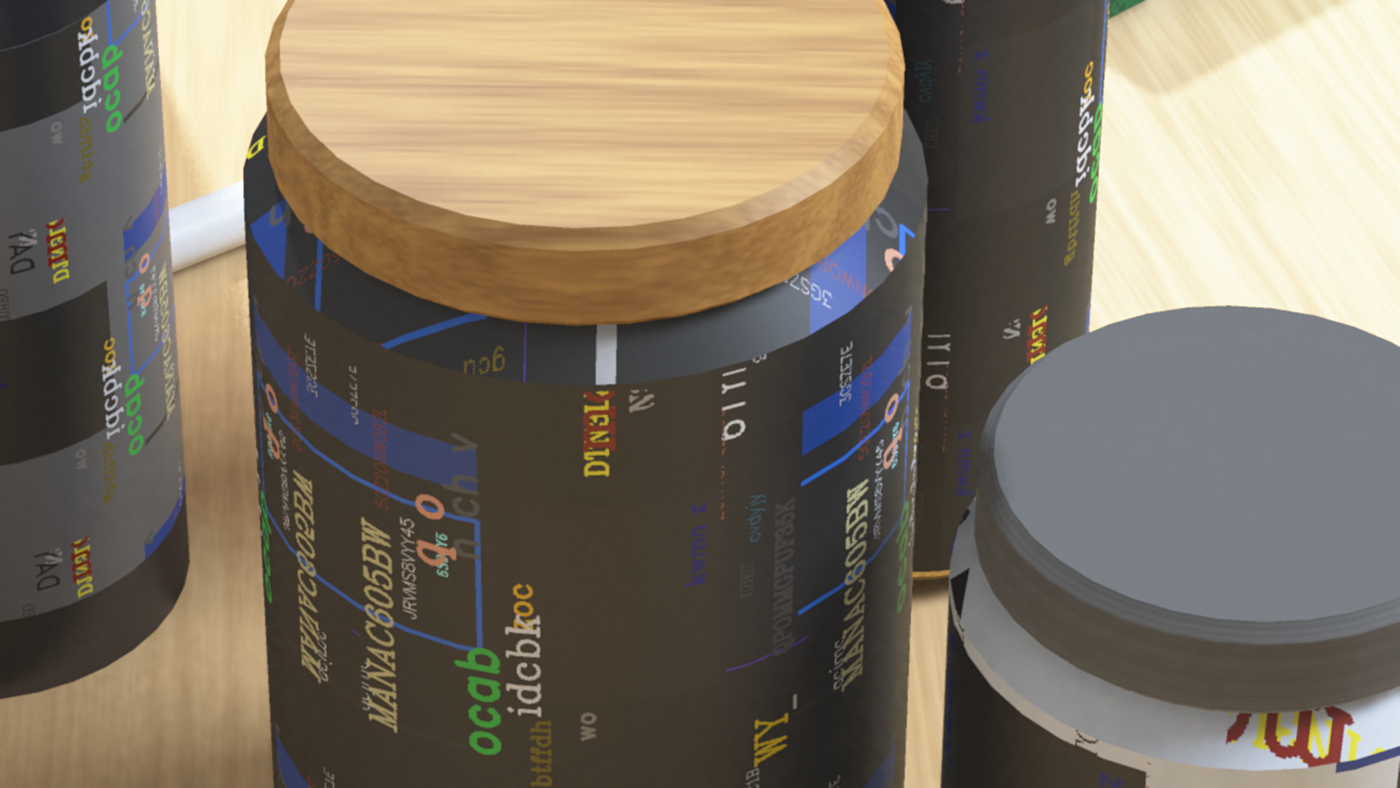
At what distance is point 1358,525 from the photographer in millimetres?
725

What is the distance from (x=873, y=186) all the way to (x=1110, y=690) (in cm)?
7.0

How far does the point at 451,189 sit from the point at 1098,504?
0.091 metres

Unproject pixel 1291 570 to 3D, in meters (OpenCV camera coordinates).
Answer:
(0.073, 0.022, 0.719)

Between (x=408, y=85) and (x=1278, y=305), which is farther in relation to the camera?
(x=1278, y=305)

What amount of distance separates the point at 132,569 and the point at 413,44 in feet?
0.501

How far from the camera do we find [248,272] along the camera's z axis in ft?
2.452

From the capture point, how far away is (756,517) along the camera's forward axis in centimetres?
73.4

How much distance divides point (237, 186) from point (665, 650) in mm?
228

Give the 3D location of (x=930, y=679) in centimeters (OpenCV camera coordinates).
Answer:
(3.4, 4.3, 86.7)

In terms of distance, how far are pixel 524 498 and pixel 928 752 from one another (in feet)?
0.479

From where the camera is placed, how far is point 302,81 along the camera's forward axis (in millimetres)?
729

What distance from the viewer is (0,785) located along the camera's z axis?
84.7 centimetres

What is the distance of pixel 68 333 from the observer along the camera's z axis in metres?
0.827

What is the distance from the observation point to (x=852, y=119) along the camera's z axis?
723mm

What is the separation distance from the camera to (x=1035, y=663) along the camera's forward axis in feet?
2.396

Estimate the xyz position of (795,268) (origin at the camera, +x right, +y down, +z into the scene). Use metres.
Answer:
(0.012, -0.016, 0.719)

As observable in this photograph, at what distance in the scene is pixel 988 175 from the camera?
83.2 centimetres

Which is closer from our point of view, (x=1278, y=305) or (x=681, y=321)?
(x=681, y=321)

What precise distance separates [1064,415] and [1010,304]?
0.108 metres

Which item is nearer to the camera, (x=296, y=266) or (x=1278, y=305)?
(x=296, y=266)
